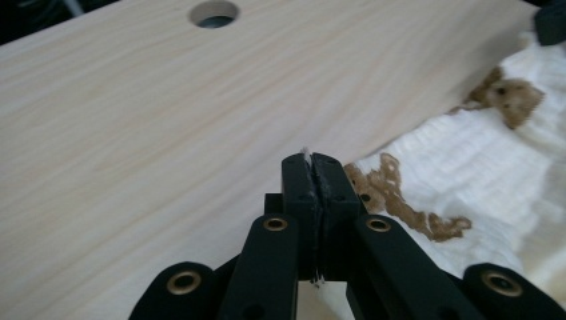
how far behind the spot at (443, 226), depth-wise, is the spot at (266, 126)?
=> 46mm
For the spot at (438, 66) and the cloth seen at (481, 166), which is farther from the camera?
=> The spot at (438, 66)
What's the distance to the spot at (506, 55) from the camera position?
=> 253mm
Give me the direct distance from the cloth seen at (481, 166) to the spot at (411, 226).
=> 72mm
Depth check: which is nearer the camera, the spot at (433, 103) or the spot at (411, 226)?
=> The spot at (411, 226)
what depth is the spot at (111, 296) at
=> 152mm
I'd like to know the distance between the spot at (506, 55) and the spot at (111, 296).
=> 346mm
